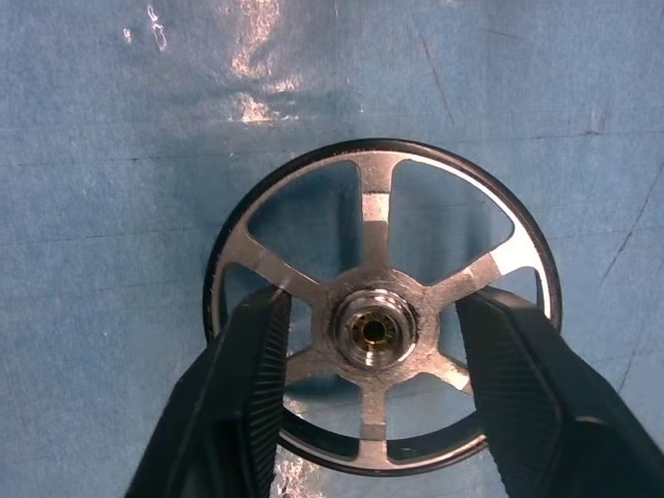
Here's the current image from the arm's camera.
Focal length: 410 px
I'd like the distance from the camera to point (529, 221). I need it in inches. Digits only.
3.7
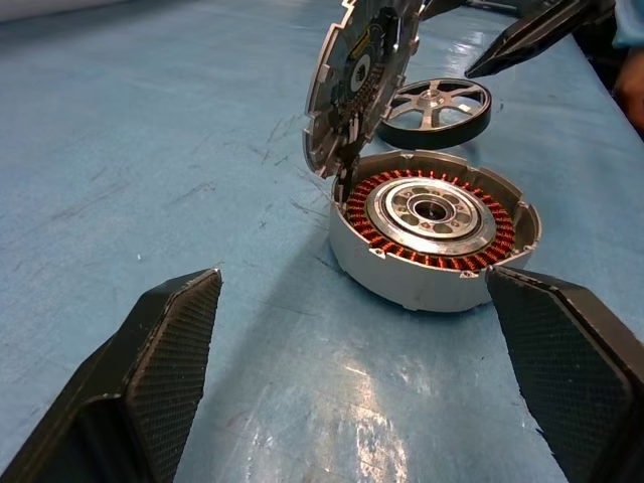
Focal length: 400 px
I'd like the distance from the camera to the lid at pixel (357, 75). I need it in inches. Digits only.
6.5
